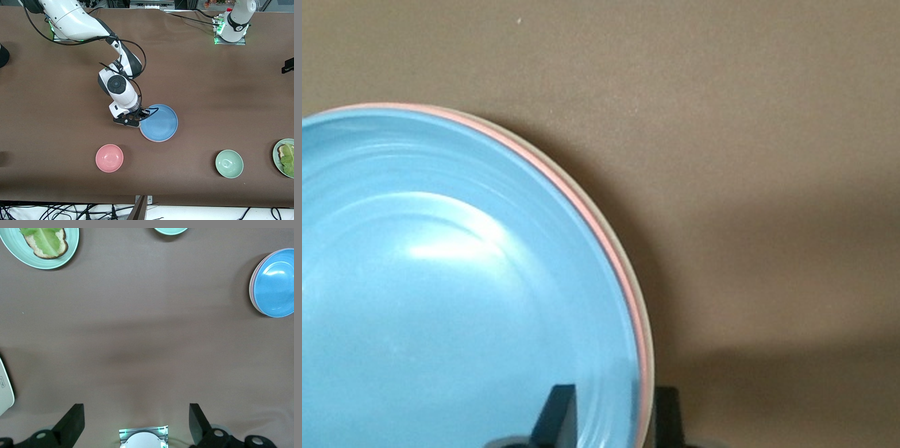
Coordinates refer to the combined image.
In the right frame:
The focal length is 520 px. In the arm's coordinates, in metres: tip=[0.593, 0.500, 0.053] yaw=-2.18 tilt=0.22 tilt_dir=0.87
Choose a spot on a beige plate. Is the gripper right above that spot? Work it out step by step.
Beige plate: at (621, 260)
Spot straight below the gripper: (634, 389)
Offset right in the image: about -0.004 m
Offset up in the image: about 0.046 m
Image right, in the arm's axes = (cos(yaw), sin(yaw)) = (cos(-2.18), sin(-2.18)) = (-0.572, -0.820)
Image up, in the arm's axes = (-sin(yaw), cos(yaw)) = (0.820, -0.572)
Move = offset right * image right + offset up * image up = -0.004 * (-0.572, -0.820) + 0.046 * (0.820, -0.572) = (0.040, -0.023) m
Goal = tip + move = (0.593, 0.500) + (0.040, -0.023) = (0.633, 0.477) m
Distance to move = sqrt(0.040^2 + (-0.023)^2) = 0.046 m
Lined up (within 0.02 m)? 0.046 >= 0.02, so no
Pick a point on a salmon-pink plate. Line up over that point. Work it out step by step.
Salmon-pink plate: at (569, 184)
Spot straight below the gripper: (634, 389)
Offset right in the image: about -0.022 m
Offset up in the image: about 0.073 m
Image right, in the arm's axes = (cos(yaw), sin(yaw)) = (cos(-2.18), sin(-2.18)) = (-0.572, -0.820)
Image up, in the arm's axes = (-sin(yaw), cos(yaw)) = (0.820, -0.572)
Move = offset right * image right + offset up * image up = -0.022 * (-0.572, -0.820) + 0.073 * (0.820, -0.572) = (0.072, -0.024) m
Goal = tip + move = (0.593, 0.500) + (0.072, -0.024) = (0.665, 0.476) m
Distance to move = sqrt(0.072^2 + (-0.024)^2) = 0.076 m
Lined up already (within 0.02 m)? 0.076 >= 0.02, so no
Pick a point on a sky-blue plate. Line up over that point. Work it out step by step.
Sky-blue plate: at (391, 321)
Spot straight below the gripper: (634, 389)
Offset right in the image: about -0.110 m
Offset up in the image: about 0.016 m
Image right, in the arm's axes = (cos(yaw), sin(yaw)) = (cos(-2.18), sin(-2.18)) = (-0.572, -0.820)
Image up, in the arm's axes = (-sin(yaw), cos(yaw)) = (0.820, -0.572)
Move = offset right * image right + offset up * image up = -0.110 * (-0.572, -0.820) + 0.016 * (0.820, -0.572) = (0.076, 0.081) m
Goal = tip + move = (0.593, 0.500) + (0.076, 0.081) = (0.669, 0.581) m
Distance to move = sqrt(0.076^2 + 0.081^2) = 0.111 m
Lined up already (within 0.02 m)? 0.111 >= 0.02, so no
